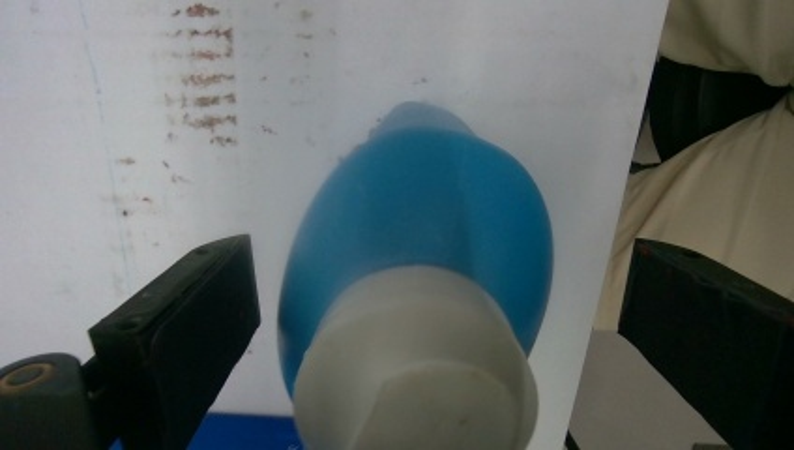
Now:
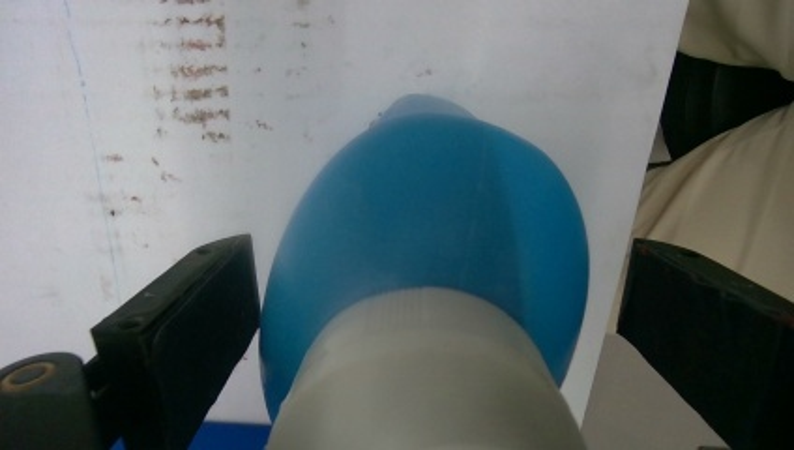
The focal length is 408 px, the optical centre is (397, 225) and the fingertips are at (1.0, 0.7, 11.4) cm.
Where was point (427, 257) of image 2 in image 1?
[418, 242]
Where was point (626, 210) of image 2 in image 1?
[611, 210]
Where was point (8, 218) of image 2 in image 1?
[25, 219]
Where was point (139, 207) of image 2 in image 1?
[150, 207]
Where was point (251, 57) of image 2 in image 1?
[257, 66]
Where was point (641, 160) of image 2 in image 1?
[624, 162]
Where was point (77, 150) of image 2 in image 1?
[92, 154]
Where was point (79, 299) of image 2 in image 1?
[92, 295]
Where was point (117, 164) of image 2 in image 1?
[129, 167]
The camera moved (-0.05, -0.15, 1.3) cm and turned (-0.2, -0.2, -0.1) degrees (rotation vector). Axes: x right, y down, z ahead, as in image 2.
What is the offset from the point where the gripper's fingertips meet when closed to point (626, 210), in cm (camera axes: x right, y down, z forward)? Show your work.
Same point in image 1: (611, 210)
Lens distortion: small
Without the rotation = (611, 210) rotated by (0.2, 0.2, 0.1) degrees = (613, 209)
Disparity in x = 613 − 626 = -13 px
Pixels from centre = 613 − 397 = 216 px
Depth = (focal length × move right − pixels from centre × move ahead) ÷ disparity = (408 × (-0.05) − 216 × 1.3) ÷ (-13) = (-20.4 − 280.8) ÷ (-13) = -301.2 ÷ (-13) = 23.2 cm
Right of the camera = (x − centre x) × depth ÷ focal length = (626 − 397) × 23.2 ÷ 408 = 13.0 cm
Down from the camera = (y − centre y) × depth ÷ focal length = (210 − 225) × 23.2 ÷ 408 = -0.9 cm
From the fingertips = (right, down, depth) − fingertips = (13.0, -0.9, 23.2) − (1.0, 0.7, 11.4) = (12.0, -1.6, 11.8) cm
Is that point where the fingertips would close? no
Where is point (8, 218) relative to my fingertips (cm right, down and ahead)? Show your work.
Same point in image 1: (25, 219)
Lens distortion: small
Without the rotation = (25, 219) rotated by (0.2, 0.2, 0.1) degrees = (28, 217)
Disparity in x = 28 − 8 = 20 px
Pixels from centre = 28 − 397 = -369 px
Depth = (focal length × move right − pixels from centre × move ahead) ÷ disparity = (408 × (-0.05) − (-369) × 1.3) ÷ 20 = (-20.4 − (-479.7)) ÷ 20 = 459.3 ÷ 20 = 23.0 cm
Right of the camera ≈ -22.2 cm
Down from the camera ≈ -0.4 cm
From the fingertips = (right, down, depth) − fingertips = (-22.2, -0.4, 23.0) − (1.0, 0.7, 11.4) = (-23.2, -1.1, 11.6) cm
Is that point where the fingertips would close? no
